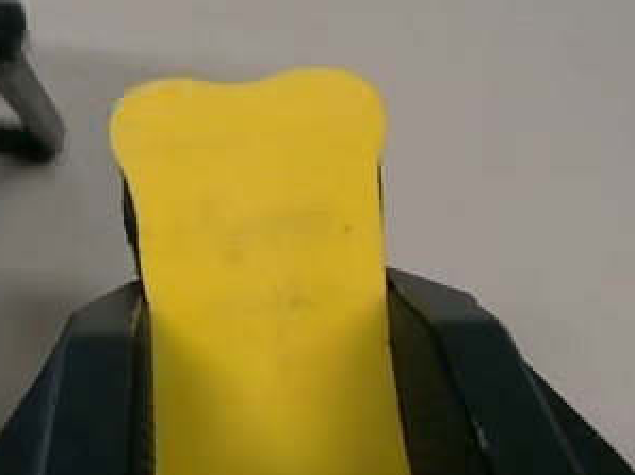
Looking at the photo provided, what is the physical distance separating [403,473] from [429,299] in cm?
1.8

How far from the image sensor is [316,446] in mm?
87

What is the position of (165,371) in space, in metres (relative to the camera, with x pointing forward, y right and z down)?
(0.088, -0.016, 0.014)

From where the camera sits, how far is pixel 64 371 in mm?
73

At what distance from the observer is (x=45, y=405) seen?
0.07m

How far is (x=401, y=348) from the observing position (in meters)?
0.09

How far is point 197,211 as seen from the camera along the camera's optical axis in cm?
9.6

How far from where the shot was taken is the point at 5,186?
228mm

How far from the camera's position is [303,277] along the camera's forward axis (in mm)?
94

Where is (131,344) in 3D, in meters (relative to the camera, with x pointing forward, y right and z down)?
(0.078, -0.018, 0.010)

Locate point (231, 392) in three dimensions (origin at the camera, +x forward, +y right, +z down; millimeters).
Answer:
(88, -9, 16)

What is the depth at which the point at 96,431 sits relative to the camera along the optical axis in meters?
0.07

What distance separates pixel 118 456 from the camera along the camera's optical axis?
0.211 ft

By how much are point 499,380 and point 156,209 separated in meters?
0.04

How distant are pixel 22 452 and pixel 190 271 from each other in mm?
32
